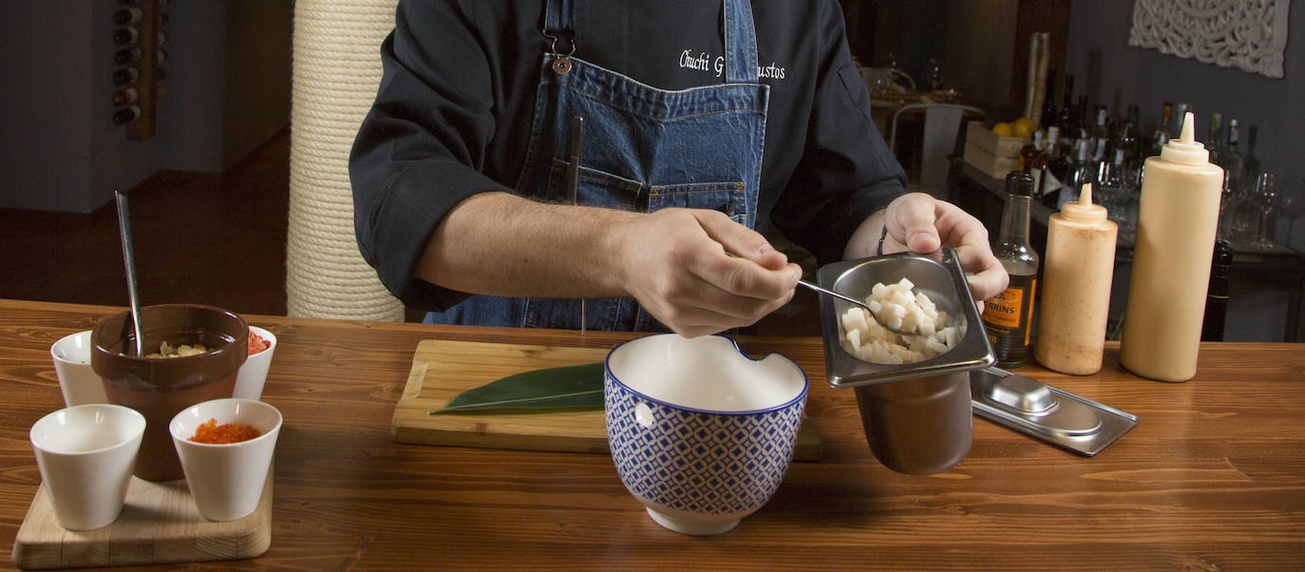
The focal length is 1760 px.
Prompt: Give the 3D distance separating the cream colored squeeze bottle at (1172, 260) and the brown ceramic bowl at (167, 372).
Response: Approx. 0.90m

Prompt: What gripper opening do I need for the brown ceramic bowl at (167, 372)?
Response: Approx. 0.11m

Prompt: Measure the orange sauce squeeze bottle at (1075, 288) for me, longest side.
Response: Approx. 0.17m

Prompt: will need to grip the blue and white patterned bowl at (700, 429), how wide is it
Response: Approx. 0.14m

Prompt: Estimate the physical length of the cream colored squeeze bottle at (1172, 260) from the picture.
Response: Approx. 0.24m

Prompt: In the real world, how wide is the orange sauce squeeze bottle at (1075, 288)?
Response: Approx. 0.06m

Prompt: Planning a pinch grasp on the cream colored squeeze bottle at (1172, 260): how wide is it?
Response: Approx. 0.07m

